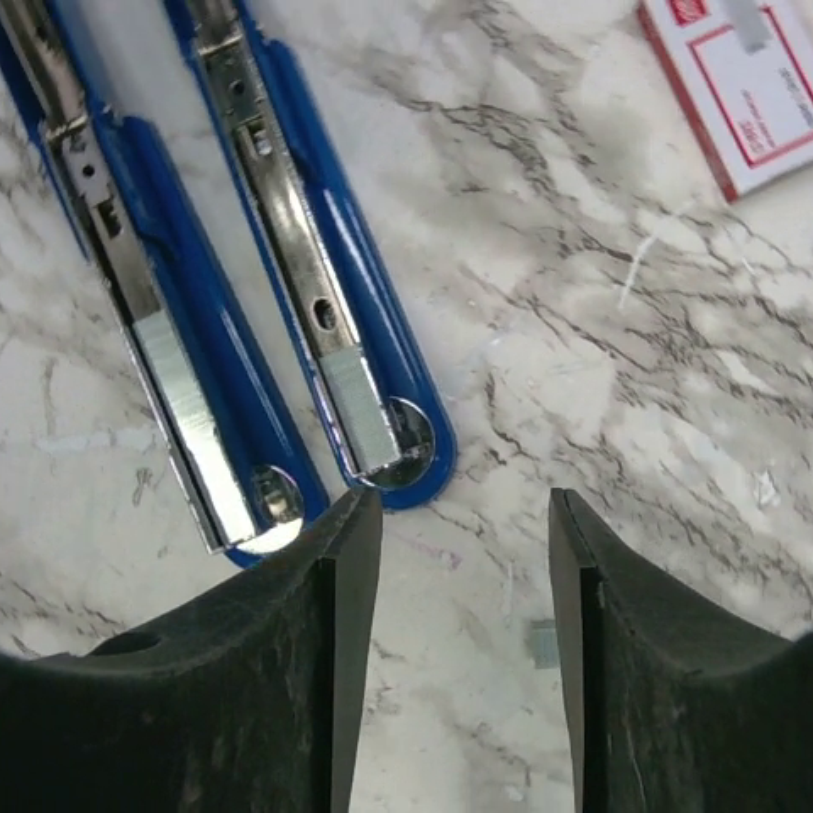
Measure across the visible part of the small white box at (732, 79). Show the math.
Actual size ≈ 4.1 cm
Endpoints: (682, 104), (810, 42)
Apparent size = √((810 − 682)² + (104 − 42)²) = 142 px
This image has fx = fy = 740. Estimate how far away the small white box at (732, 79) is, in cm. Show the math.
Distance from the camera = focal length × actual size ÷ apparent size = 740 × 4.1 ÷ 142 = 21.4 cm
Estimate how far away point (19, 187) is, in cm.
24.2
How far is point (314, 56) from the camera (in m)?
0.236
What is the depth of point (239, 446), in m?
0.215
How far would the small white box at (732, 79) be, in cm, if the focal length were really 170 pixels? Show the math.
Distance from the camera = focal length × actual size ÷ apparent size = 170 × 4.1 ÷ 142 = 4.9 cm
